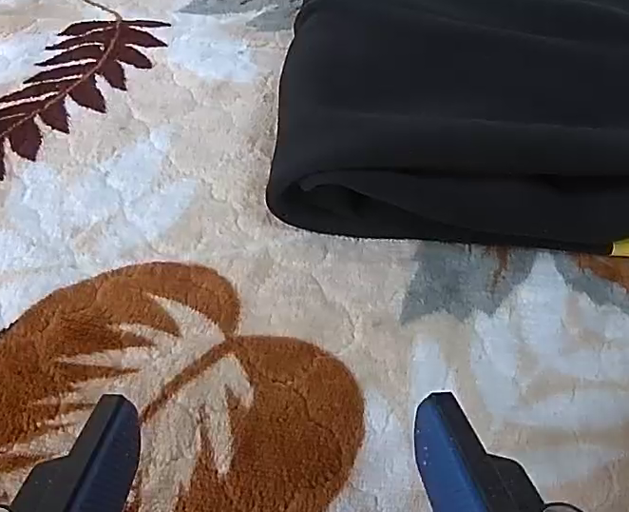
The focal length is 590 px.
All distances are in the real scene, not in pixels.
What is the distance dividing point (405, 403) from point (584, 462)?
0.200 ft

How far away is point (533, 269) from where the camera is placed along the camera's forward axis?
0.203 m

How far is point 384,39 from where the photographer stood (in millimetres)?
207

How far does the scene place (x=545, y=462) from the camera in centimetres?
15.9

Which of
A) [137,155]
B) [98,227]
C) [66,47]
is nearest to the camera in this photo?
[98,227]

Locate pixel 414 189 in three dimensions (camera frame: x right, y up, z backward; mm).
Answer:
(32, 21, -186)

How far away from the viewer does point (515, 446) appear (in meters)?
0.163

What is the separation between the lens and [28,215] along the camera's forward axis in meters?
0.206

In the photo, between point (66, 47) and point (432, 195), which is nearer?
point (432, 195)

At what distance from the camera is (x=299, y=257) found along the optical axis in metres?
0.202

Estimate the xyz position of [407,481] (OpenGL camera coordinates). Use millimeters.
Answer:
(27, -63, -155)

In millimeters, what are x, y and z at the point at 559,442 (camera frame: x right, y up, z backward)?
(76, -57, -163)

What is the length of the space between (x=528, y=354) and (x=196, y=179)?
0.138m

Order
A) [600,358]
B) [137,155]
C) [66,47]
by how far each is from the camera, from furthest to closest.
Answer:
[66,47], [137,155], [600,358]

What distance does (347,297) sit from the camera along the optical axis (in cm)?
19.2

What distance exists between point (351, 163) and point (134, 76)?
0.137 m

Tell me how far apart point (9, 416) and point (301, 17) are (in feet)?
0.623

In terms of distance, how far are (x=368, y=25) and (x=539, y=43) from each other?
0.067 m

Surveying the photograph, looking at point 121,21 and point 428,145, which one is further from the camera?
point 121,21

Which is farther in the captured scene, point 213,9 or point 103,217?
point 213,9

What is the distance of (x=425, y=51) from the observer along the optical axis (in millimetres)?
203

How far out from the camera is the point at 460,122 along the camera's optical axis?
185 millimetres

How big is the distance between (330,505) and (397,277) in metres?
0.081
